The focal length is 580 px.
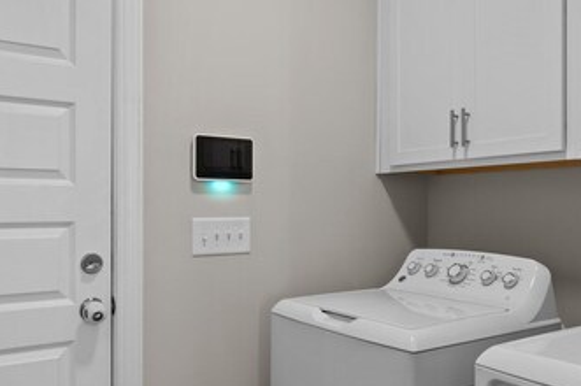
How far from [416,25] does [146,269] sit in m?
1.31

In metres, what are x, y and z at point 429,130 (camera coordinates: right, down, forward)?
(0.51, -0.23, 2.11)

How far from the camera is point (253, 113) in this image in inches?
81.6

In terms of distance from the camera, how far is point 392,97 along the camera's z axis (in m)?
2.28

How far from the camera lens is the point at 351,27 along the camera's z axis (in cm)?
230

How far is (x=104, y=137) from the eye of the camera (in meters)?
1.79

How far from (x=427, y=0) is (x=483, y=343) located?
1.26 meters

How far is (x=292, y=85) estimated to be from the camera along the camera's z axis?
2.16 meters

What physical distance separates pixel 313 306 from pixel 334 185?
1.97 feet

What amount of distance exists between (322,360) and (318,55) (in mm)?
1139

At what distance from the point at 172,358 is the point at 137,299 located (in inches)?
9.7

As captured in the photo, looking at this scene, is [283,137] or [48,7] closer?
[48,7]

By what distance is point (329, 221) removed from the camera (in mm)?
2246

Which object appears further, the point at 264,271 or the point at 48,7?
the point at 264,271

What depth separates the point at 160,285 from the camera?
1902mm

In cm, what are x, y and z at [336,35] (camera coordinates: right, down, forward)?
(18, -61, 226)

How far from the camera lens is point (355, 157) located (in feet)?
7.61

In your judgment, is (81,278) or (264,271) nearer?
(81,278)

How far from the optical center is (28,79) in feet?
5.53

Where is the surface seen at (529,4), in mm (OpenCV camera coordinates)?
(739, -583, 1747)

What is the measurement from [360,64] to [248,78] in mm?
521
